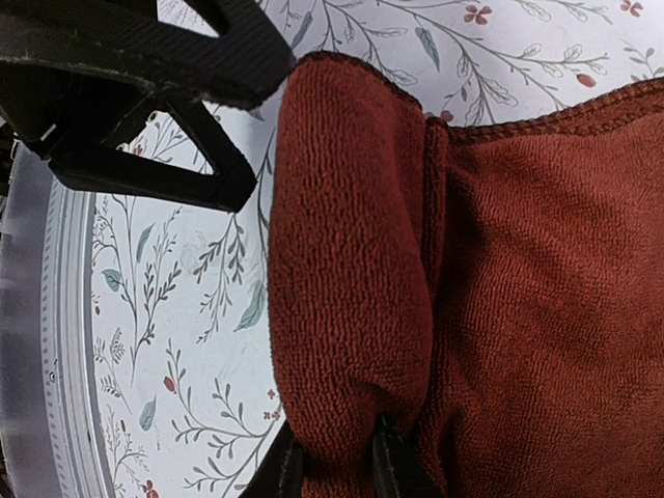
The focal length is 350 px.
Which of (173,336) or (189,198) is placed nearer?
(189,198)

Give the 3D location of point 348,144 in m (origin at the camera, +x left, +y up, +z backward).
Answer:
(-0.003, 0.024, -0.080)

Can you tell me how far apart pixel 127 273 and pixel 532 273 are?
0.227m

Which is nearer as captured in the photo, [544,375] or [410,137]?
[544,375]

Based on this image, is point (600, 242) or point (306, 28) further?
point (306, 28)

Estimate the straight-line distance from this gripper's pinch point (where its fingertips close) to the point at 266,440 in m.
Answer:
0.062

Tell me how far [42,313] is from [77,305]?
0.112 m

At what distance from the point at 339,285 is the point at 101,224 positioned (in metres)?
0.249

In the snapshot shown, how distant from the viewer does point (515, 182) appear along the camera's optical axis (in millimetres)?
100

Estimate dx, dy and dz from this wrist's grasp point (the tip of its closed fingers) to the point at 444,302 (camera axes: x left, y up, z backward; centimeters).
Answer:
(-3.3, 3.5, -1.2)

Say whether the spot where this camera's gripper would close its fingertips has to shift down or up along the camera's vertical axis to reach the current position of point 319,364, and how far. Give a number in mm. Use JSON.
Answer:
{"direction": "up", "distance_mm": 26}

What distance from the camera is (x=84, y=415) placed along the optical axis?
0.215 metres

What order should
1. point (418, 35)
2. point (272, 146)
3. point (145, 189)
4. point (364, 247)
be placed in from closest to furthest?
point (364, 247) < point (145, 189) < point (418, 35) < point (272, 146)

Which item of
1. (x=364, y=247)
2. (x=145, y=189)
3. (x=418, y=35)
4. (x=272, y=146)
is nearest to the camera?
(x=364, y=247)

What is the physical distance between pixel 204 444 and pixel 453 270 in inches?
5.75

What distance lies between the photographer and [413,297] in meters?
0.083

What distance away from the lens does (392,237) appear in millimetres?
81

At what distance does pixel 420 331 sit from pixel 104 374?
0.234 metres

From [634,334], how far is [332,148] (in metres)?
0.098

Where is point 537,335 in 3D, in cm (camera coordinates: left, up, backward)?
(-5.9, -2.6, -8.8)

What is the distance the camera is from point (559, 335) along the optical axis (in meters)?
0.085

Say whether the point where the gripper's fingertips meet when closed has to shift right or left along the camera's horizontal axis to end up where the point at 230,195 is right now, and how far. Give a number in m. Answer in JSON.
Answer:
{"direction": "left", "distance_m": 0.036}

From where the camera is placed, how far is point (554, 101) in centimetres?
10.7

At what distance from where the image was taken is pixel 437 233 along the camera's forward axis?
0.350 ft

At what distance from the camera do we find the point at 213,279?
166 millimetres

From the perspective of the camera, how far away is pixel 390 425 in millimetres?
80

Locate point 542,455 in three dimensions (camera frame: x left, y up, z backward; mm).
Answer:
(-61, -62, -79)
